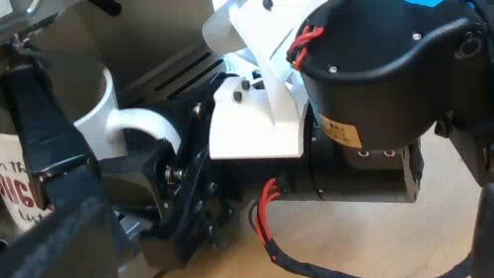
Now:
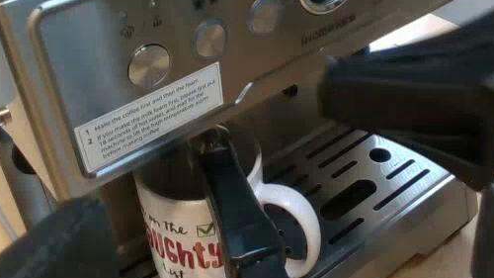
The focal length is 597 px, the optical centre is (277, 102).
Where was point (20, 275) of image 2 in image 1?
on the gripper
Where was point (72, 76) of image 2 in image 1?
out of view
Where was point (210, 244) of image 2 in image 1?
hidden
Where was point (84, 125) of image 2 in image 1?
out of view
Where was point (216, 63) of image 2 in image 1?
out of view
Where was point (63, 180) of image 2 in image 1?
out of view
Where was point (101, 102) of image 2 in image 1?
out of view
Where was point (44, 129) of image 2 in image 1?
out of view
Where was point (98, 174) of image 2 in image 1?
out of view
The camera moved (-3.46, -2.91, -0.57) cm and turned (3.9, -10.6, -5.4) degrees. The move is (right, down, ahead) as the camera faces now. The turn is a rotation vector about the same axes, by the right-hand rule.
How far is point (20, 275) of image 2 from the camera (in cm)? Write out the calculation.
Same point in image 1: it moves with the camera, so can't triangulate
Depth ≈ 8.5 cm
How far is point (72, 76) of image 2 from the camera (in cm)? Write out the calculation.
Same point in image 1: out of view, so can't triangulate
Depth ≈ 22.1 cm
